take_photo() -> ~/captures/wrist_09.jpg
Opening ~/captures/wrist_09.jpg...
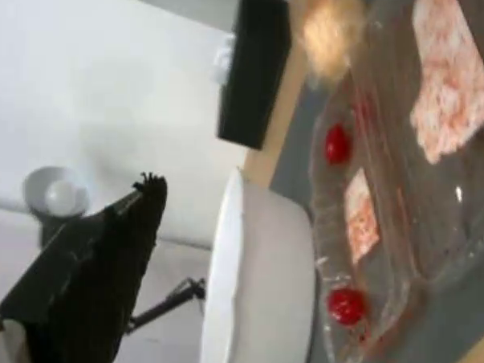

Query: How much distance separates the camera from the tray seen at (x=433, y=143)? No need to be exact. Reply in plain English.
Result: The range from the camera to the tray seen at (x=433, y=143) is 24 centimetres.
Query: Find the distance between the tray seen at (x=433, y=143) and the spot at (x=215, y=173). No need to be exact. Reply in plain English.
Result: The vector from the tray seen at (x=433, y=143) to the spot at (x=215, y=173) has a length of 80 centimetres.
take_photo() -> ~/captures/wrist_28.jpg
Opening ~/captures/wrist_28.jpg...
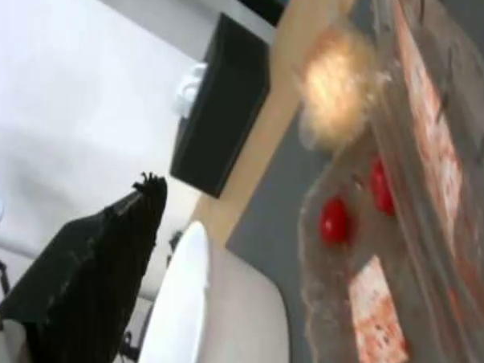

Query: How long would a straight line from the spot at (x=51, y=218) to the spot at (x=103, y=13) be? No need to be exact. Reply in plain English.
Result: The distance separating the spot at (x=51, y=218) and the spot at (x=103, y=13) is roughly 39 centimetres.
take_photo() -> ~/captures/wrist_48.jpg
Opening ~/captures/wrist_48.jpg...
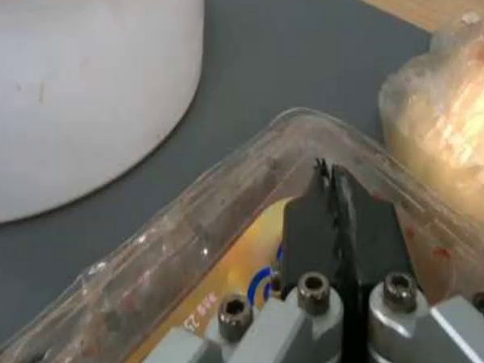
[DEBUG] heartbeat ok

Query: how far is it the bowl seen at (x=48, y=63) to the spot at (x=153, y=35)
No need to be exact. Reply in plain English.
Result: A string stretched from the bowl seen at (x=48, y=63) to the spot at (x=153, y=35) would measure 4 centimetres.
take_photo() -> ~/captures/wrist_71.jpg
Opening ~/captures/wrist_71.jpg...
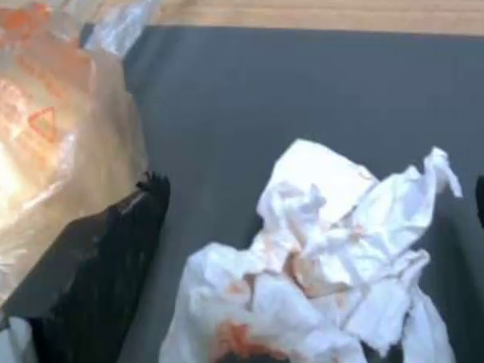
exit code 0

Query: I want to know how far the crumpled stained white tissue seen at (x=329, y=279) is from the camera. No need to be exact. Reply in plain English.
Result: Relative to the camera, the crumpled stained white tissue seen at (x=329, y=279) sits at a depth of 10 centimetres.
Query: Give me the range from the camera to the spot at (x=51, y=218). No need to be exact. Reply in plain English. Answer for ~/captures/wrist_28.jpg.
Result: Along the camera's viewing axis, the spot at (x=51, y=218) is 91 centimetres out.
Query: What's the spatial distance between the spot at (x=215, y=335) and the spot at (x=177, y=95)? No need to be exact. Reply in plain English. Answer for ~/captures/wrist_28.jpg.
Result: Taking depth into account, the spot at (x=215, y=335) and the spot at (x=177, y=95) are 46 centimetres apart.
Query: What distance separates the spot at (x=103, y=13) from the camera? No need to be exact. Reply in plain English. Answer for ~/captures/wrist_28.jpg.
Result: The distance between the camera and the spot at (x=103, y=13) comes out to 70 centimetres.
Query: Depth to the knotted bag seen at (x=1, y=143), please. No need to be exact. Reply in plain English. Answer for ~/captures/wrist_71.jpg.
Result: Judging by eye, the knotted bag seen at (x=1, y=143) is 11 centimetres from the camera.
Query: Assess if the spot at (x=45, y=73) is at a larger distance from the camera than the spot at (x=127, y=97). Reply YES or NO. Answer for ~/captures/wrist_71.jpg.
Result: NO
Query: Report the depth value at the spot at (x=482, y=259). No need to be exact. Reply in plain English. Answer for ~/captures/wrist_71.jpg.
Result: The camera depth at the spot at (x=482, y=259) is 12 centimetres.
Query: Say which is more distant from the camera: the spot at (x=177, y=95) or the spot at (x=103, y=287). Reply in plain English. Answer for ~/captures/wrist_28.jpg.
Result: Of the spot at (x=177, y=95) and the spot at (x=103, y=287), the one farther from the camera is the spot at (x=177, y=95).
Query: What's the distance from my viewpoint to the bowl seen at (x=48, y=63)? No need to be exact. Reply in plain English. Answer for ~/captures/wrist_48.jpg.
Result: The distance from the camera to the bowl seen at (x=48, y=63) is 15 centimetres.
